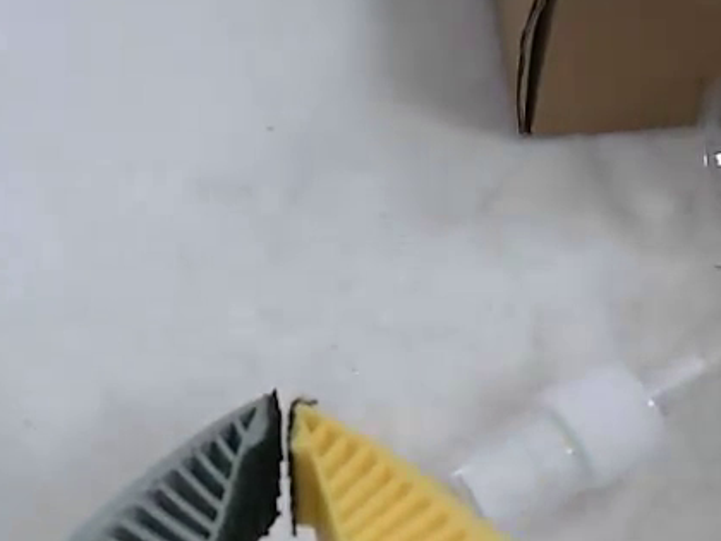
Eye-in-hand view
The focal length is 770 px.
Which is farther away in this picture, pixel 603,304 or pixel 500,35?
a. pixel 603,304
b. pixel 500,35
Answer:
b
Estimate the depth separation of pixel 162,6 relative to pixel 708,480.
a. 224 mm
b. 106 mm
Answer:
b
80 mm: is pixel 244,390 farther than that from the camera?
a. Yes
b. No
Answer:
a
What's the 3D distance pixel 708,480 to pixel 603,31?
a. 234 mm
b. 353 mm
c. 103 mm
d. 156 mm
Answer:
c
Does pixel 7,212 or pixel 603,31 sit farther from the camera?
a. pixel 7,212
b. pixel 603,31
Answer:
a
